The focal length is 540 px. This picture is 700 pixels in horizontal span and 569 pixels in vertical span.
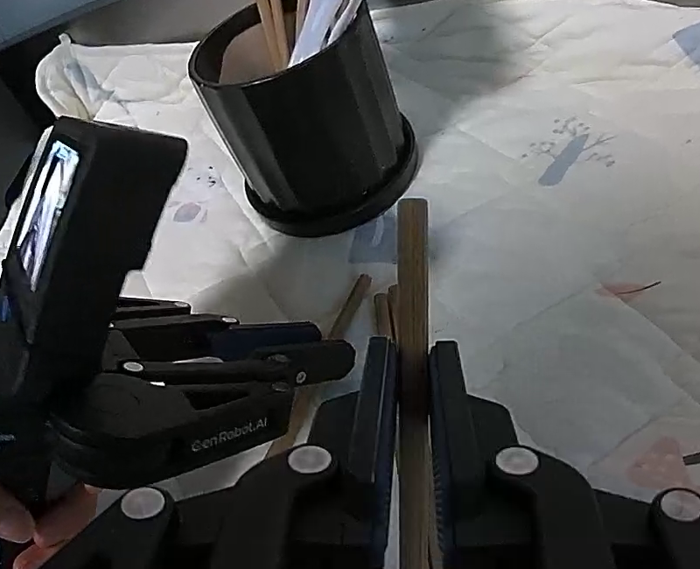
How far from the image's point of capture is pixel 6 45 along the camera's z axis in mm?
470

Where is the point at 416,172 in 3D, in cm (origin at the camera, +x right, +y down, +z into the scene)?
(4.0, -6.8, 32.2)

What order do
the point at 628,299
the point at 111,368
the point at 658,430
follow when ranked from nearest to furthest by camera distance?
the point at 111,368 → the point at 658,430 → the point at 628,299

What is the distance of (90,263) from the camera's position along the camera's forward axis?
5.44 inches

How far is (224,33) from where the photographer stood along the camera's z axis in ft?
0.957

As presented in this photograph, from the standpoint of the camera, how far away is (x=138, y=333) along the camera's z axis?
0.710 ft

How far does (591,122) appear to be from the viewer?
0.974ft

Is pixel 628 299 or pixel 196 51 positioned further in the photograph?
pixel 196 51

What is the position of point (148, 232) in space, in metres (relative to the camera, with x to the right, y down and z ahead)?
(-0.058, -0.014, 0.147)

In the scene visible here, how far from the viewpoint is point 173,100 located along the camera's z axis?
460mm

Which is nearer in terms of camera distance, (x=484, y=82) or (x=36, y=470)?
(x=36, y=470)

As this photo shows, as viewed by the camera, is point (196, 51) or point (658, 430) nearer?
point (658, 430)

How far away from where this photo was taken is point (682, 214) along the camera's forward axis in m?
0.242

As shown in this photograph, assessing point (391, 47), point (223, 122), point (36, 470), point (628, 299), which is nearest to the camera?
point (36, 470)

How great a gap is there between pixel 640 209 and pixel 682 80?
118 millimetres

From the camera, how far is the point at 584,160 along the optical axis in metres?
0.284

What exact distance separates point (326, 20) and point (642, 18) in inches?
8.42

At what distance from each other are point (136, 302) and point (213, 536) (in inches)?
7.70

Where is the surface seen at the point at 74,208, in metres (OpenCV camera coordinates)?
(-0.074, -0.018, 0.130)

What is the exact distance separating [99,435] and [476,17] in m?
0.344

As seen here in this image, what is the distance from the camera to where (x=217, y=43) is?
0.948ft

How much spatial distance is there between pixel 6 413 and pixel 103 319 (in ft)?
0.140

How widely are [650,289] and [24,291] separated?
0.256 meters
